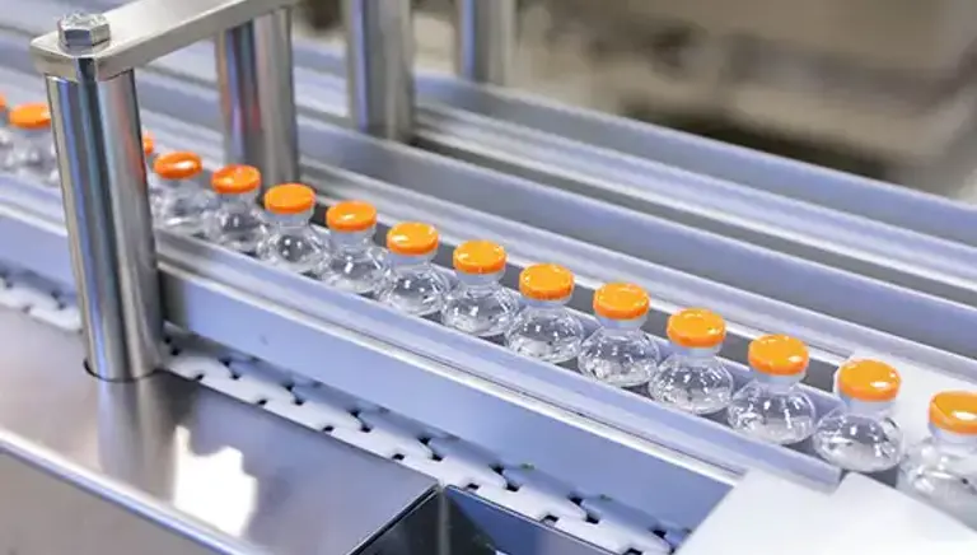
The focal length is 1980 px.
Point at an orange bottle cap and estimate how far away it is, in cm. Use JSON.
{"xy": [869, 381], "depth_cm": 64.8}
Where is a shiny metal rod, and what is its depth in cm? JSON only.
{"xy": [110, 222], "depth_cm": 72.5}
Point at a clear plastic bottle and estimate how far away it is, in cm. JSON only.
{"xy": [861, 420], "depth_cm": 65.8}
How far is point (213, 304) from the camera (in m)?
0.75
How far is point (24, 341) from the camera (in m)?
0.78
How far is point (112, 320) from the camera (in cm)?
74.4
